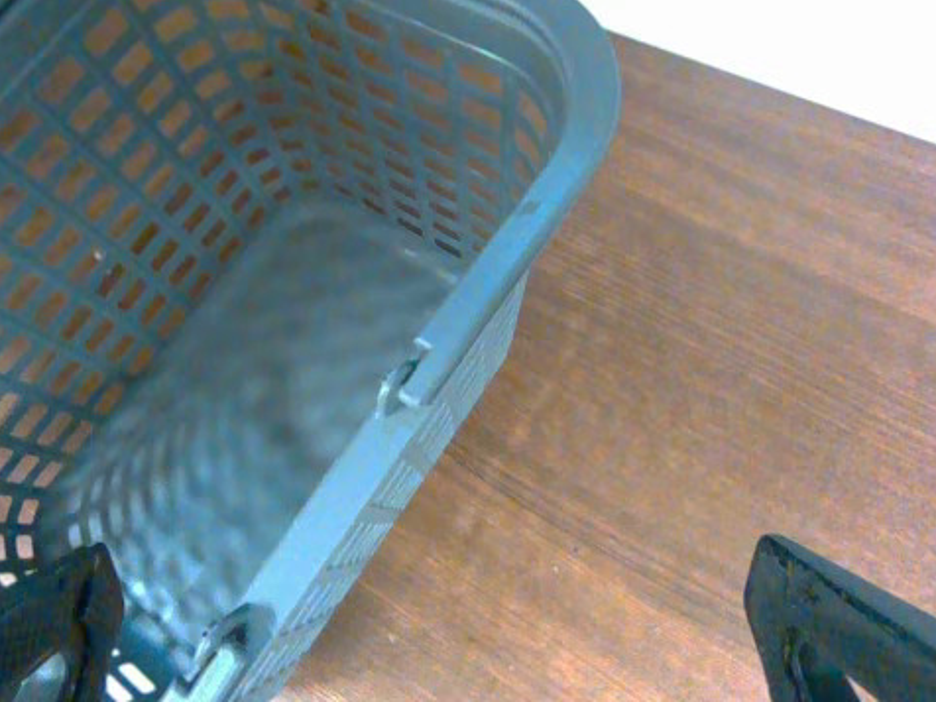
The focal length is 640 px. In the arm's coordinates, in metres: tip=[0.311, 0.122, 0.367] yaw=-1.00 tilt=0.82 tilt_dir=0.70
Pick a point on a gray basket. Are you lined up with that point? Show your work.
Gray basket: pixel (185, 221)
Spot straight below the gripper: (512, 584)
Error right in the image ≈ -0.224 m
Error up in the image ≈ 0.246 m
Image right, in the arm's axes = (cos(yaw), sin(yaw)) = (cos(-1.00), sin(-1.00)) = (0.540, -0.841)
Image up, in the arm's axes = (-sin(yaw), cos(yaw)) = (0.841, 0.540)
Move = error right × image right + error up × image up = -0.224 × (0.540, -0.841) + 0.246 × (0.841, 0.540) = (0.086, 0.321) m
Target = tip + move = (0.311, 0.122) + (0.086, 0.321) = (0.397, 0.443) m
Distance to move = √(0.086² + 0.321²) = 0.332 m
Lined up (within 0.02 m)? 0.332 ≥ 0.02, so no
